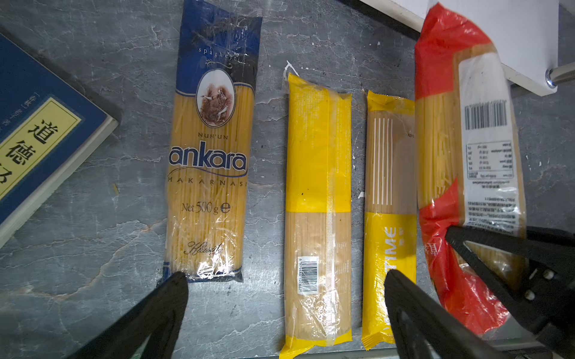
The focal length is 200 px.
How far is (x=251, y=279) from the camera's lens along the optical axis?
0.230 m

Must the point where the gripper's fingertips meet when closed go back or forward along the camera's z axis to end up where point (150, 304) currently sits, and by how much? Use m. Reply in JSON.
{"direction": "back", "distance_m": 0.022}

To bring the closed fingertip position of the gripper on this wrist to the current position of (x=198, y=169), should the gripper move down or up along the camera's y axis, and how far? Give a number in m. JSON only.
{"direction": "up", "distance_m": 0.052}

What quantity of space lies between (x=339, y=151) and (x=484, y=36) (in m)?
0.160

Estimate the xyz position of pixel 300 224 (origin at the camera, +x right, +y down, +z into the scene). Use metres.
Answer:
(0.016, 0.057, 0.230)

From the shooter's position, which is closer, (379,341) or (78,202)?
(78,202)

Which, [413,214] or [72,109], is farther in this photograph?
[413,214]

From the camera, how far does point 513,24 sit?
30.4cm

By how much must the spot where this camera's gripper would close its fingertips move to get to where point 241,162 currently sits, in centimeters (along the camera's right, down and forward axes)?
(-4.7, -5.9, 11.4)

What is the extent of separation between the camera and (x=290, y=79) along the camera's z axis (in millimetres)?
246

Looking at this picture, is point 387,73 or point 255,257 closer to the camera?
point 255,257

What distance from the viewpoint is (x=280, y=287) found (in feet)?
0.788

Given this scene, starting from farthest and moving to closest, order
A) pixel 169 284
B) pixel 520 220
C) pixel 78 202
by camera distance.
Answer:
pixel 78 202, pixel 520 220, pixel 169 284

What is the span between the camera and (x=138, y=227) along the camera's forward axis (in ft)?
0.658

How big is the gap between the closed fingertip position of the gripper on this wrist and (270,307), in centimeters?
17.4

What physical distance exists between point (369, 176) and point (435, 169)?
0.083 metres

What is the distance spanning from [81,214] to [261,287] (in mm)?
191

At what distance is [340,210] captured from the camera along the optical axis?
0.787 ft

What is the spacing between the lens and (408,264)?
0.869ft

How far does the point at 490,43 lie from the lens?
17.7 cm

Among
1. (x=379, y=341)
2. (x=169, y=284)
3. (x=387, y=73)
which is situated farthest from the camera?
(x=387, y=73)

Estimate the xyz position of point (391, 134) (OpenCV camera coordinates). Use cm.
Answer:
(14.2, -4.7, 27.4)

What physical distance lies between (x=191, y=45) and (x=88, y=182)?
0.159m

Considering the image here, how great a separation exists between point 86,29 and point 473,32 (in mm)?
366

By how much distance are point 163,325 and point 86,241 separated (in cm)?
17.5

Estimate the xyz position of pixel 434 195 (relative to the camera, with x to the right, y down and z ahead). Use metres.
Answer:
(0.147, 0.023, 0.201)

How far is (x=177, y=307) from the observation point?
87mm
